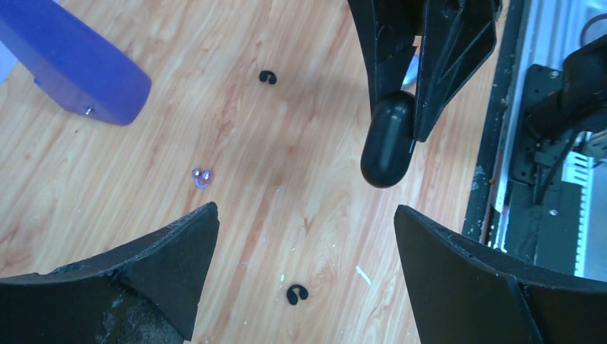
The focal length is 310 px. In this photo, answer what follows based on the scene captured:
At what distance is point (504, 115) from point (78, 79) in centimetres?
58.2

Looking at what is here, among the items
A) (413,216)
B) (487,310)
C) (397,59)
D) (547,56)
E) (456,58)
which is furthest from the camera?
(547,56)

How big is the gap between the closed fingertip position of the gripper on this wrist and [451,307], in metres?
0.076

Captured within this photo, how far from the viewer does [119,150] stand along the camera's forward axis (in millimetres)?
437

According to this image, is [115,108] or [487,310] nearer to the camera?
[487,310]

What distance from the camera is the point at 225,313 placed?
387mm

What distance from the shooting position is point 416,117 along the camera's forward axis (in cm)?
19.4

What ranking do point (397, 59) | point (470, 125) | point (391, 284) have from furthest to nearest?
1. point (470, 125)
2. point (391, 284)
3. point (397, 59)

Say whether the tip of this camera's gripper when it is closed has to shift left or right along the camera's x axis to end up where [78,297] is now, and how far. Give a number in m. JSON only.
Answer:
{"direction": "left", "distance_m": 0.042}

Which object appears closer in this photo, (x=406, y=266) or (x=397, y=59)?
(x=406, y=266)

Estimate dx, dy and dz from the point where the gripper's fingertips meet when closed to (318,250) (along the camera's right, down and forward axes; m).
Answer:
(0.014, 0.082, 0.260)

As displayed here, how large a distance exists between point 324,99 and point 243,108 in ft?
0.402

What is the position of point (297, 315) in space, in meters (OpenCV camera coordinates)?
(-0.015, 0.177, 0.388)

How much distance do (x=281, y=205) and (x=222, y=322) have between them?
0.163 metres

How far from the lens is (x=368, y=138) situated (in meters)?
0.208

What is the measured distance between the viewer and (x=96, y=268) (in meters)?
0.073

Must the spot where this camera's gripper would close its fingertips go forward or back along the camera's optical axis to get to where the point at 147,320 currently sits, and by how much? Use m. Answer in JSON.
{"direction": "back", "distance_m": 0.067}

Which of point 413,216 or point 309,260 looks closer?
point 413,216

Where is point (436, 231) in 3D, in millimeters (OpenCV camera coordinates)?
(44, 20, 108)

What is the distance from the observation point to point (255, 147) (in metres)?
0.444

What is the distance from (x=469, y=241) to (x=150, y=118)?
0.464 meters

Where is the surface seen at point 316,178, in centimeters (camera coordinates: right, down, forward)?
(1.0, 0.4, 43.5)

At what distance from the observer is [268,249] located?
408 mm

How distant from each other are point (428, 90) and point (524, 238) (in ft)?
1.160

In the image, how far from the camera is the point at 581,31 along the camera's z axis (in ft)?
1.691

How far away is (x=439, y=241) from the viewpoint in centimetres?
10.1

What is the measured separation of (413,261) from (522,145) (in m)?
0.433
